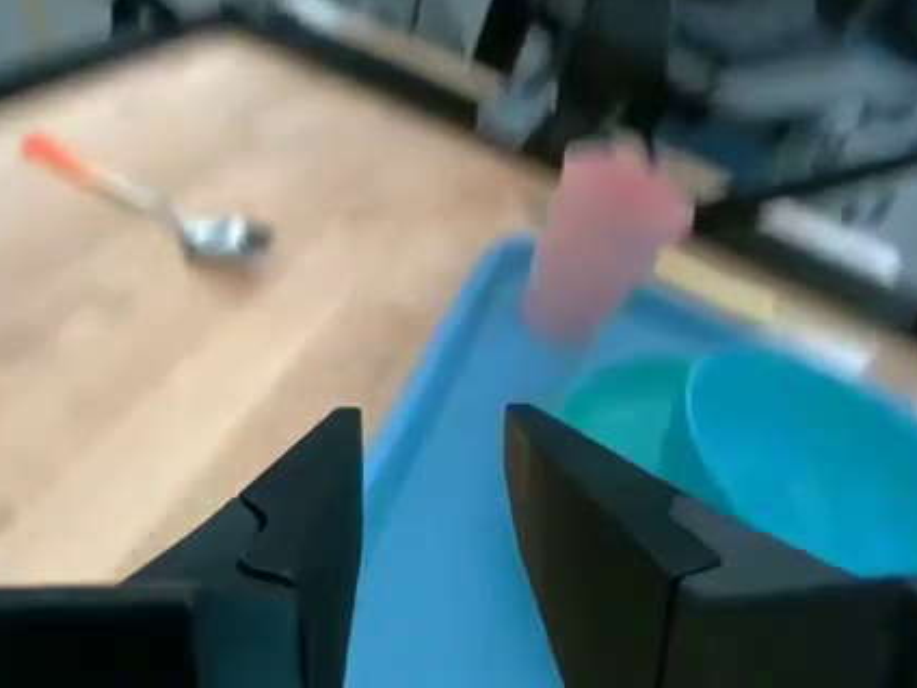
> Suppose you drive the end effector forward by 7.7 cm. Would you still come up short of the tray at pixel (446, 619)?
yes
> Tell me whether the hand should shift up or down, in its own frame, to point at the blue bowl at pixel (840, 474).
Go down.
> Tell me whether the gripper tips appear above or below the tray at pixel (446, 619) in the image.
The gripper tips appear above the tray at pixel (446, 619) in the image.
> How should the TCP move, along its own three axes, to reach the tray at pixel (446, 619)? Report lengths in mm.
It's 26 mm right, 180 mm down and 146 mm forward in the gripper's frame.
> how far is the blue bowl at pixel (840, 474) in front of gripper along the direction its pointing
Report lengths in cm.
About 21.8 cm along the axis.
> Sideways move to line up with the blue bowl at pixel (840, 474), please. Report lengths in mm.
241 mm right, roughly.
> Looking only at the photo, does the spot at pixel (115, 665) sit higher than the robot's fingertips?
No.
